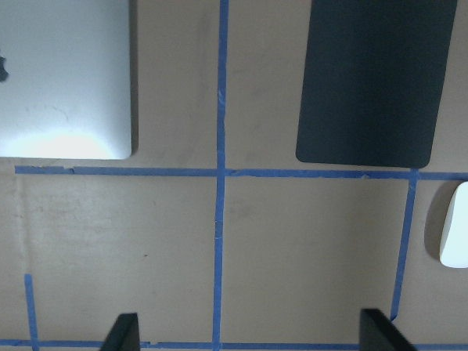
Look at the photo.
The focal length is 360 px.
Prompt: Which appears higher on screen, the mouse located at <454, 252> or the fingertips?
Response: the mouse located at <454, 252>

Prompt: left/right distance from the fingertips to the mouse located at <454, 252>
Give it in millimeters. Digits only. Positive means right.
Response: 286

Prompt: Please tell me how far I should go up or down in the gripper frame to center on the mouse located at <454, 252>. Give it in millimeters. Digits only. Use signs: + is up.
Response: -58

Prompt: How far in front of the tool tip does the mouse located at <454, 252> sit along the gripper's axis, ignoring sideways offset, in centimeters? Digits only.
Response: 29.9

